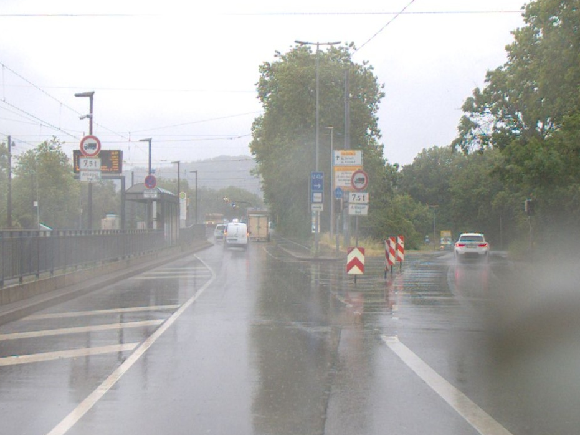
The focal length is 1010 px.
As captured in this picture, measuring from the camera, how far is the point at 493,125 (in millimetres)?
65223

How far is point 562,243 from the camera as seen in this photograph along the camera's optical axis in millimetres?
55464

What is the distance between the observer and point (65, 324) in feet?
91.5

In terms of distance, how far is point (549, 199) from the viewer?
183ft

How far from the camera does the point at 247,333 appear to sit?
29.2 m

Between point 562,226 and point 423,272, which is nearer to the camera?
point 423,272

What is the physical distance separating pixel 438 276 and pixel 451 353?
7.00 feet

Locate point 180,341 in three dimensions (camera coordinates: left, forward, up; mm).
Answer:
(3125, 28505, -3370)

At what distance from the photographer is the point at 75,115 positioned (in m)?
28.1

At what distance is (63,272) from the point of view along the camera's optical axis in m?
22.9

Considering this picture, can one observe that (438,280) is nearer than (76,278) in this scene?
No

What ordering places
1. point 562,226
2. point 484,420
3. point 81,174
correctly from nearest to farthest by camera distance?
point 484,420 < point 81,174 < point 562,226

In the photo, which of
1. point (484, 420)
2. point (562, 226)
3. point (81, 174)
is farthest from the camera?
point (562, 226)

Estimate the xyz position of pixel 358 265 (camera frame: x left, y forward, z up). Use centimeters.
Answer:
(-201, 2947, -133)

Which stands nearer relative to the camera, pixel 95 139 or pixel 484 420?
pixel 484 420

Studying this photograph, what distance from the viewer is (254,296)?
29.3 m

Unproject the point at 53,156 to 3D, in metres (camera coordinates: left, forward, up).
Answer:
(6.58, 28.02, 1.63)

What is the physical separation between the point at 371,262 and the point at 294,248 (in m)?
2.30

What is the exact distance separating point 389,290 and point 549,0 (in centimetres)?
1096

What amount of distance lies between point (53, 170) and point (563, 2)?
1454cm

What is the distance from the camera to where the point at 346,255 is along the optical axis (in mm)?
29444

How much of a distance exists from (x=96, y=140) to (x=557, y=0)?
42.9 feet

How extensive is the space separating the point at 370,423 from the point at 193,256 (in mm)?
6836
